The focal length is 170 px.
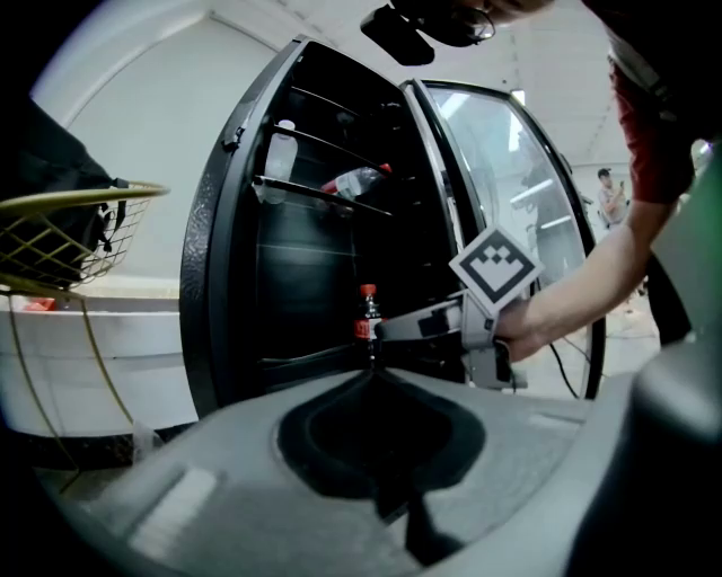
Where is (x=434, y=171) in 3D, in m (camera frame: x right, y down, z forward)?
(0.143, -0.246, 0.312)

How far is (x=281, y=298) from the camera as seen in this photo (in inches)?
15.70

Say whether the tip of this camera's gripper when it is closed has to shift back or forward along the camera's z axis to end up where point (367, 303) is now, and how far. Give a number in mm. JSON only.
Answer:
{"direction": "forward", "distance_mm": 181}

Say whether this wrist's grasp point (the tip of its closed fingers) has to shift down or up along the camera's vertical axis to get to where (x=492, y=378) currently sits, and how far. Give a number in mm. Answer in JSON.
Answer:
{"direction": "down", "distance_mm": 44}

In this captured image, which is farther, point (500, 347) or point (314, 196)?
point (314, 196)

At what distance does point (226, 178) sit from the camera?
0.318ft

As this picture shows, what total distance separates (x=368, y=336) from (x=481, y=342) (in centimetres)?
17.0

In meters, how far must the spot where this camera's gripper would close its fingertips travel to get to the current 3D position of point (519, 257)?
0.147

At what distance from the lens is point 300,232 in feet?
1.471

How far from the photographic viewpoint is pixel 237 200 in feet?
0.347

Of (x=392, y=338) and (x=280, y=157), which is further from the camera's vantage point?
(x=280, y=157)

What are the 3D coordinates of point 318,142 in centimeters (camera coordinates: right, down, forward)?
(-8.8, -25.6, 24.4)

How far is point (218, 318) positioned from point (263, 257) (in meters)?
0.346

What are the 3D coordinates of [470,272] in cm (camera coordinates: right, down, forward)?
(9.5, -1.3, 14.4)

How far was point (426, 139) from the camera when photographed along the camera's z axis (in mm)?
328

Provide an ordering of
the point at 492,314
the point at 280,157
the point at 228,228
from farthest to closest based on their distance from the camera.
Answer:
the point at 280,157 → the point at 492,314 → the point at 228,228

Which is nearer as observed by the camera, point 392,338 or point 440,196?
point 392,338

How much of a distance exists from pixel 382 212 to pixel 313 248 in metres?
0.273

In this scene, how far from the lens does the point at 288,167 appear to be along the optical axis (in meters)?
0.303

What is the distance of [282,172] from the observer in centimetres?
30.5

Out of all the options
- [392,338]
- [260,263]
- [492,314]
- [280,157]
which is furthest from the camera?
[260,263]

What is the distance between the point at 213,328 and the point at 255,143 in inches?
6.69

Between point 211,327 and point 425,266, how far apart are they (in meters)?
0.337

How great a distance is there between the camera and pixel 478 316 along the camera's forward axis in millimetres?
138

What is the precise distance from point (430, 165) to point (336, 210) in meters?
0.293

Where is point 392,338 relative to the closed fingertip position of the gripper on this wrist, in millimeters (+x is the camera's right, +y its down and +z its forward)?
(20, 9, 87)

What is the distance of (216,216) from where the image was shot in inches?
3.65
